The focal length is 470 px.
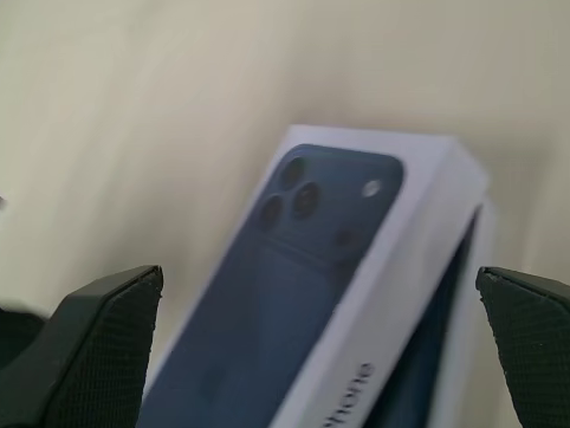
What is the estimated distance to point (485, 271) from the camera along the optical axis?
100 mm

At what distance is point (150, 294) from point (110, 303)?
0.019 m

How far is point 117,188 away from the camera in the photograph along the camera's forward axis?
327 millimetres

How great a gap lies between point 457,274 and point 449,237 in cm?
1.2

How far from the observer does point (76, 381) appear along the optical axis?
2.41 inches

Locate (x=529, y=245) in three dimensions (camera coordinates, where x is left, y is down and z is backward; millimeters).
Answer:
(-76, 10, -145)

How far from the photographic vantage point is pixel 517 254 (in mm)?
146

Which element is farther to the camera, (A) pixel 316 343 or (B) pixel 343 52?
(B) pixel 343 52

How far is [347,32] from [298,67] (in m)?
0.030

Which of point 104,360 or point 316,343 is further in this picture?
point 316,343

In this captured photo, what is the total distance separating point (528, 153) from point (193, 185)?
0.585 ft

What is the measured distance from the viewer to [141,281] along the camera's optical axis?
0.088m

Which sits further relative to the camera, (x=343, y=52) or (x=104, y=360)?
(x=343, y=52)

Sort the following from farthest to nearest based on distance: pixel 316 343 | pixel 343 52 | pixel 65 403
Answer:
pixel 343 52 → pixel 316 343 → pixel 65 403

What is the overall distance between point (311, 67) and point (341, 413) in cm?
17.4

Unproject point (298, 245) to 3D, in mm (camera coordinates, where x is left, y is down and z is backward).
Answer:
(-5, 11, -163)

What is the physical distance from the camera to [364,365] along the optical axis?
132 millimetres

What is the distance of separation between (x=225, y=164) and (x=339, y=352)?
0.511ft

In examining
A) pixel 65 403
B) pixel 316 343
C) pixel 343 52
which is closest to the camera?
pixel 65 403

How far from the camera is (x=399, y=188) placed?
0.467 feet

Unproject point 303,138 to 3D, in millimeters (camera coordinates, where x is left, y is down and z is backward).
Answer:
(-7, -30, -190)

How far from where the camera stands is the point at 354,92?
0.220 meters

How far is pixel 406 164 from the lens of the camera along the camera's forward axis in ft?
0.476
